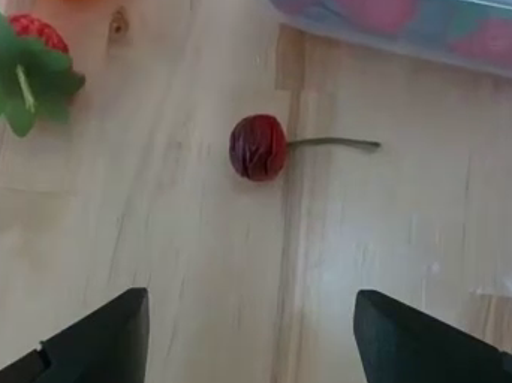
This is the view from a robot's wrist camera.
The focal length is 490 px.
For someone standing opposite the camera and facing it, is the cherry at pixel x=258, y=147 to their right or left of the tupperware at pixel x=475, y=12?
1. left 2. right
2. right
If you traced a finger across the picture starting from its left side, would it hit the tupperware at pixel x=475, y=12 after the cherry at pixel x=258, y=147?
1. no 2. yes
2. yes
